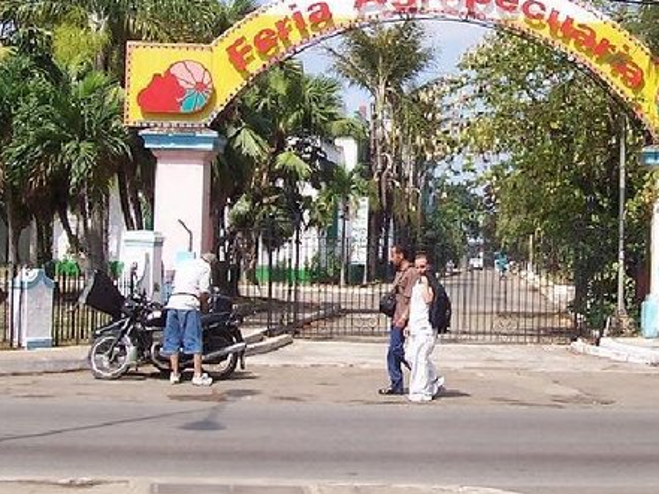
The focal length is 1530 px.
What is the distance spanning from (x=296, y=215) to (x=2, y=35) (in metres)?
9.52

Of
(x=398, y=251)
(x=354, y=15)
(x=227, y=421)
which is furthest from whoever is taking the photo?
(x=354, y=15)

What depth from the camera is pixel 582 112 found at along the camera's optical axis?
29.9 meters

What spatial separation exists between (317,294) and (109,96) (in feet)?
48.8

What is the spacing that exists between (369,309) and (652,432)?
2456 cm

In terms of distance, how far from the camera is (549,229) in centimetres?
3126

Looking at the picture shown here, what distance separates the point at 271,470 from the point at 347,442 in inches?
78.3

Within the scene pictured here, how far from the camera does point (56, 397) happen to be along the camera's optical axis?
1741 centimetres

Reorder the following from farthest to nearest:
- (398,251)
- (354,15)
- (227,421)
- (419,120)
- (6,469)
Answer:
(419,120)
(354,15)
(398,251)
(227,421)
(6,469)

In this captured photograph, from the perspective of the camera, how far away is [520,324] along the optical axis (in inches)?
1316

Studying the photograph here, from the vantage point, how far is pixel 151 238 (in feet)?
78.9

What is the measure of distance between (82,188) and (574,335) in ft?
35.0

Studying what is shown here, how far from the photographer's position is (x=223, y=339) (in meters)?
19.6

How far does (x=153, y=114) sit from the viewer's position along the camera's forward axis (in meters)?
26.1

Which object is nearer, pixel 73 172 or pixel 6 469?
pixel 6 469

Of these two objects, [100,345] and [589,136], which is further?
[589,136]

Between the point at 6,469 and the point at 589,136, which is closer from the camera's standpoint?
the point at 6,469

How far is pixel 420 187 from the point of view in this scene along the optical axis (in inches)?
2600

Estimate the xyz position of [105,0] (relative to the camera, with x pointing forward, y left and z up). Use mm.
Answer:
(30006, 4362, 4814)

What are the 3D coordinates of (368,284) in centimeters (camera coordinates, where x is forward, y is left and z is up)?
(5906, -151, -143)

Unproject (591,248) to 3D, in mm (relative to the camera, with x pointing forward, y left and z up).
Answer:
(29057, -5007, -35)

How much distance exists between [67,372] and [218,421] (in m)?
5.96

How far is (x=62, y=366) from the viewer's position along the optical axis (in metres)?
20.9
